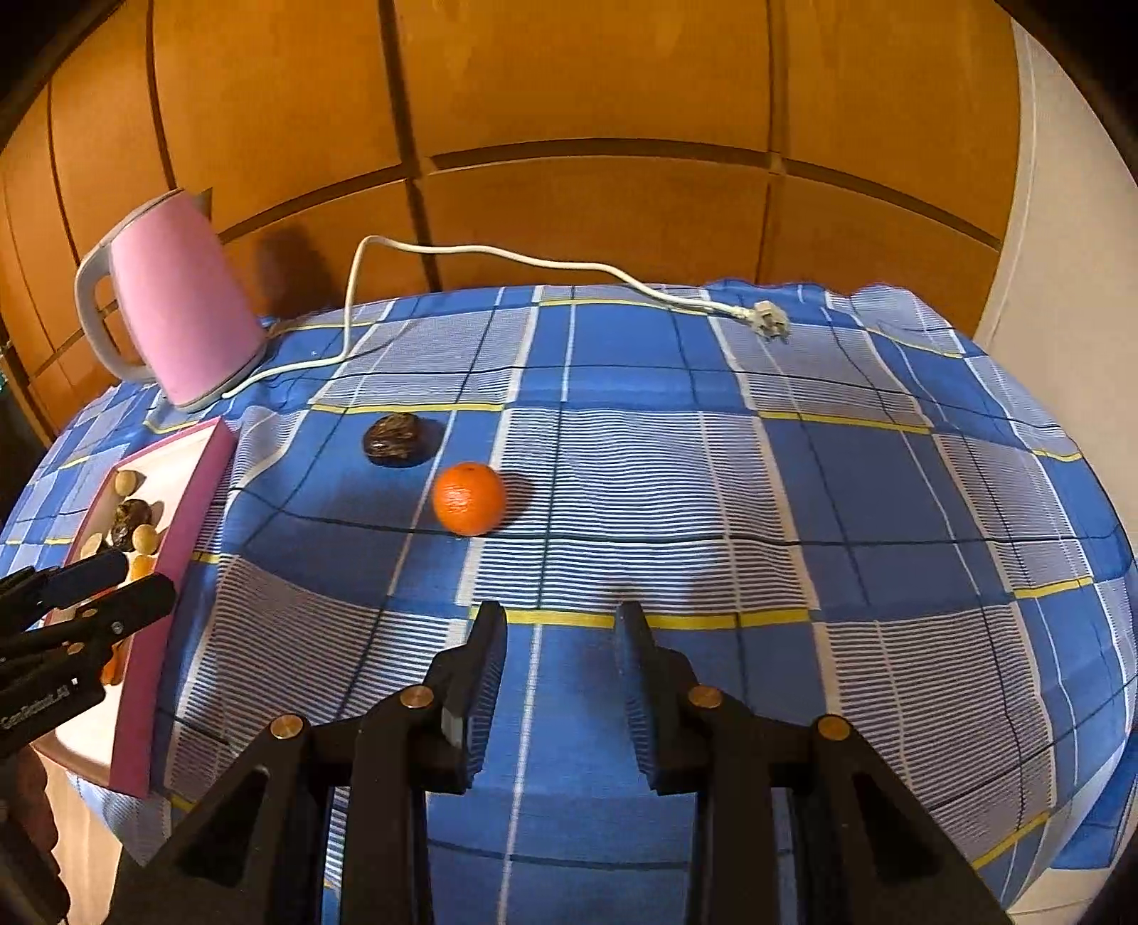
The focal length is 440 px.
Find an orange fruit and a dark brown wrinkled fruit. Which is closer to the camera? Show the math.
Orange fruit: pixel (468, 496), depth: about 21.5 cm
Dark brown wrinkled fruit: pixel (392, 438), depth: about 26.3 cm
Compare the depths: 21.5 < 26.3
Closer: orange fruit
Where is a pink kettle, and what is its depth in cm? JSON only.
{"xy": [199, 339], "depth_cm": 31.6}
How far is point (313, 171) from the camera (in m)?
0.344
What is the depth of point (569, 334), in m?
0.363
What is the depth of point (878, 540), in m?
0.209
